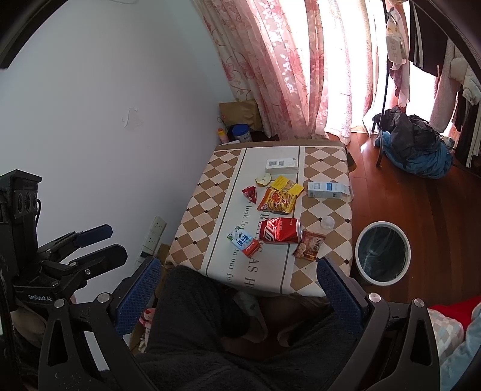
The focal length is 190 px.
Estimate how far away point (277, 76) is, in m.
0.895
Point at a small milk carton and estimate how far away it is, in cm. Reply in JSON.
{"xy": [243, 241], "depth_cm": 51.4}
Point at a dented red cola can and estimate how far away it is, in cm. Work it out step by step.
Location: (280, 231)
Edges: (258, 229), (301, 230)
Apparent size = sqrt((301 - 258)**2 + (230 - 229)**2) = 43 px
Real size ~ 11.3 cm
Depth = focal length * real size / apparent size = 190 * 11.3 / 43 = 49.9 cm
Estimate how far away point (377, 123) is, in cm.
97.2
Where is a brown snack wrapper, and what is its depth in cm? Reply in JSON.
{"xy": [310, 245], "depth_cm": 45.2}
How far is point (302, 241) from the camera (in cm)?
46.9
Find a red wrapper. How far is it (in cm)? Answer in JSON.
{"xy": [250, 193], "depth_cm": 60.1}
